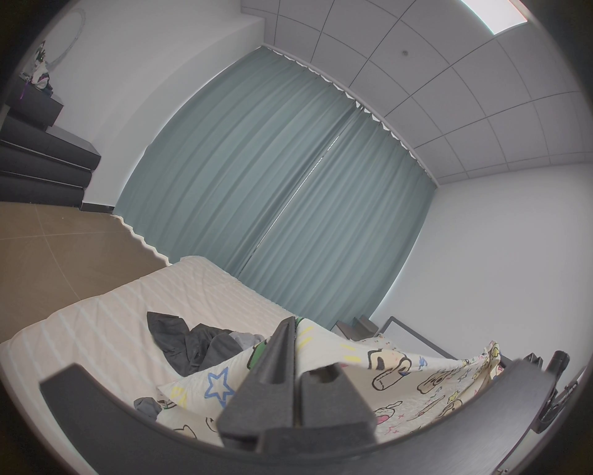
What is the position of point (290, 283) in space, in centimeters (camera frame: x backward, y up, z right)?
(-158.4, -46.5, -4.6)

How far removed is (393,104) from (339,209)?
150.0 cm

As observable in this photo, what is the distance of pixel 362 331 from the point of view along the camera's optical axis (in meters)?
1.644

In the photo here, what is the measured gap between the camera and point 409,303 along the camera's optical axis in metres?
1.454

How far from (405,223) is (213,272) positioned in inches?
87.22

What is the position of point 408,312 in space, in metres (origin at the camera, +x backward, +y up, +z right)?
(-1.403, -0.804, 1.214)

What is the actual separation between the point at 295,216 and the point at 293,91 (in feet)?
4.912

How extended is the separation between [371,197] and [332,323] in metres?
1.557

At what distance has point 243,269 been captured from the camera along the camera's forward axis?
1.491 metres

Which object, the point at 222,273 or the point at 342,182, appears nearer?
the point at 222,273

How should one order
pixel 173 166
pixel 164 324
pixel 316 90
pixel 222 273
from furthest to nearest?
pixel 316 90
pixel 173 166
pixel 222 273
pixel 164 324

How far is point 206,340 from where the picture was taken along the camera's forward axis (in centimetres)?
43.7

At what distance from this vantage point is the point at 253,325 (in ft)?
2.595

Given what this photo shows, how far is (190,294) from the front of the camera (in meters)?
0.672

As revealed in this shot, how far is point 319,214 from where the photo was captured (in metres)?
1.603

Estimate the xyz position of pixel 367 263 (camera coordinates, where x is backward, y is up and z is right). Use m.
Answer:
(-1.744, -0.303, 0.830)

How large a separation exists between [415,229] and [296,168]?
176.7cm

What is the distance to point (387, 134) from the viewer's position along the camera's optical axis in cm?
172.7

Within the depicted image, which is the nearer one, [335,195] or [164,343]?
[164,343]

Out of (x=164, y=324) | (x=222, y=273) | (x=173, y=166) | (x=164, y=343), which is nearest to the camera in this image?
(x=164, y=343)

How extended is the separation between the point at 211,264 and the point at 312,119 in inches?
69.93

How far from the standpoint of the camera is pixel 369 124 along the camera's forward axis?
1.669 metres

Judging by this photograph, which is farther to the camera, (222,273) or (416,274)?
(416,274)
